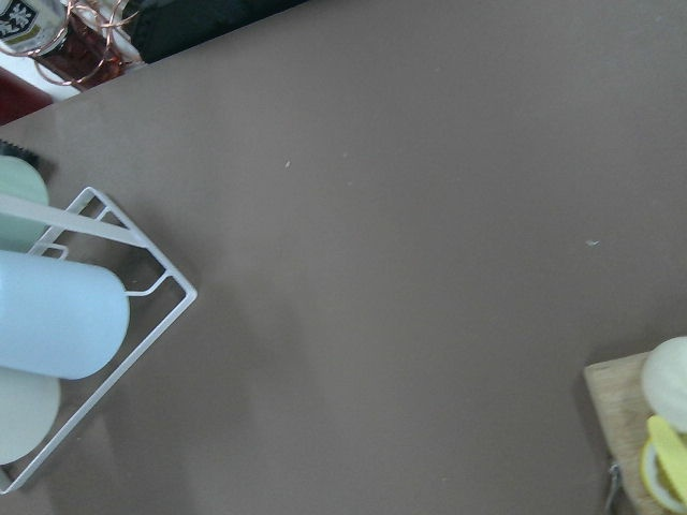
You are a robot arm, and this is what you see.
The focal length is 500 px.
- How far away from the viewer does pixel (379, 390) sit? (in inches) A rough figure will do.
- 14 inches
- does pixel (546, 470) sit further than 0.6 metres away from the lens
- No
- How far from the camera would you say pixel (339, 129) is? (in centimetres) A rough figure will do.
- 39 centimetres
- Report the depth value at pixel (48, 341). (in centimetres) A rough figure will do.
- 28 centimetres
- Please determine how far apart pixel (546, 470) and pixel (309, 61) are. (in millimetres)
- 352 millimetres
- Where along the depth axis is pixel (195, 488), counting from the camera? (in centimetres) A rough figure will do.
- 38 centimetres
